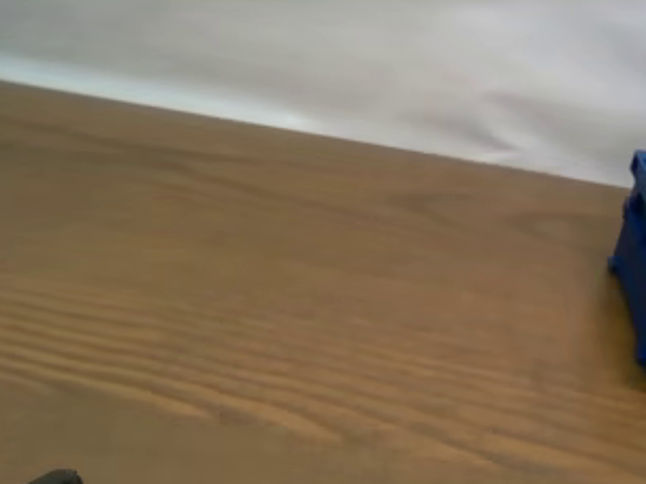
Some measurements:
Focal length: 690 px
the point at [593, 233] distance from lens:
51.5 cm
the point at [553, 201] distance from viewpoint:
55.4 cm
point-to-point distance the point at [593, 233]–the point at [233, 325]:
29.1 cm
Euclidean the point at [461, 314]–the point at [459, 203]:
14.7 cm
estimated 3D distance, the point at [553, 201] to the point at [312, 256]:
22.3 cm
